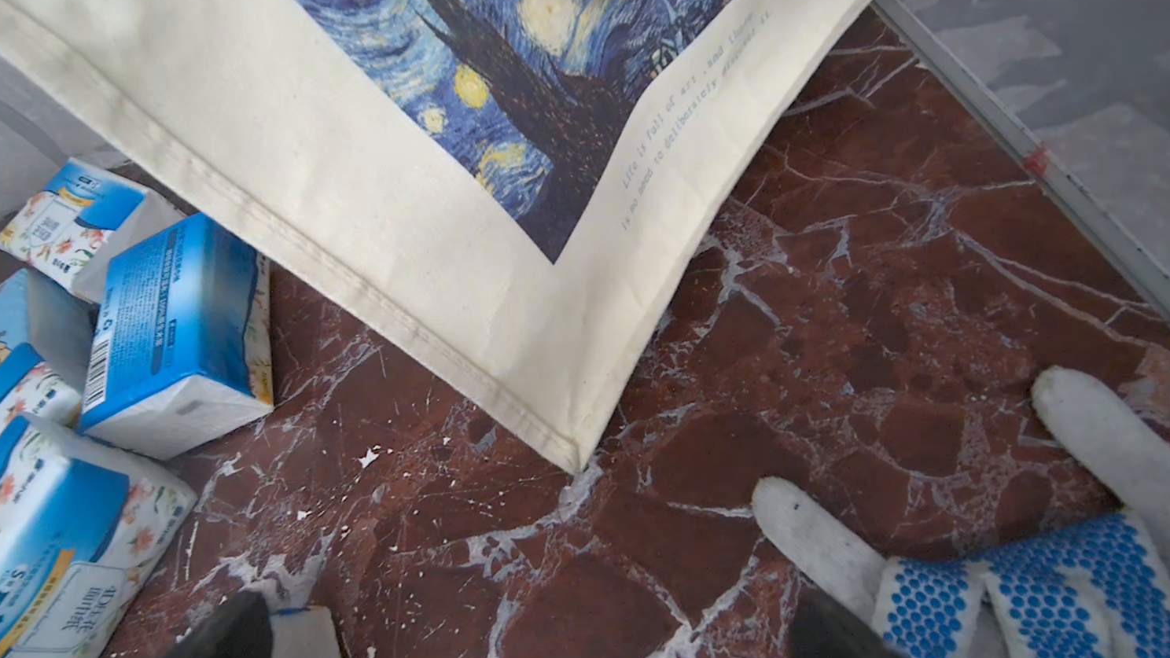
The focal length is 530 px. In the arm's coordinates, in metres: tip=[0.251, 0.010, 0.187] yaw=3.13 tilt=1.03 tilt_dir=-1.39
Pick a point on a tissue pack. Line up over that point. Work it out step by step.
Tissue pack: at (178, 370)
Where the gripper would land: (646, 638)
Gap right in the image ≈ -0.248 m
Gap up in the image ≈ 0.124 m
Image right, in the arm's axes = (cos(yaw), sin(yaw)) = (cos(3.13), sin(3.13)) = (-1.000, 0.012)
Image up, in the arm's axes = (-sin(yaw), cos(yaw)) = (-0.012, -1.000)
Move = gap right * image right + gap up * image up = -0.248 * (-1.000, 0.012) + 0.124 * (-0.012, -1.000) = (0.247, -0.127) m
New position = tip + move = (0.251, 0.010) + (0.247, -0.127) = (0.498, -0.117) m
Distance to move = sqrt(0.247^2 + (-0.127)^2) = 0.278 m
Lined up already (within 0.02 m)? 0.278 >= 0.02, so no
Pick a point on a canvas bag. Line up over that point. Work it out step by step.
Canvas bag: at (472, 121)
Where the gripper would land: (646, 638)
Gap right in the image ≈ -0.032 m
Gap up in the image ≈ 0.159 m
Image right, in the arm's axes = (cos(yaw), sin(yaw)) = (cos(3.13), sin(3.13)) = (-1.000, 0.012)
Image up, in the arm's axes = (-sin(yaw), cos(yaw)) = (-0.012, -1.000)
Move = gap right * image right + gap up * image up = -0.032 * (-1.000, 0.012) + 0.159 * (-0.012, -1.000) = (0.030, -0.159) m
New position = tip + move = (0.251, 0.010) + (0.030, -0.159) = (0.281, -0.149) m
Distance to move = sqrt(0.030^2 + (-0.159)^2) = 0.162 m
Lined up already (within 0.02 m)? 0.162 >= 0.02, so no
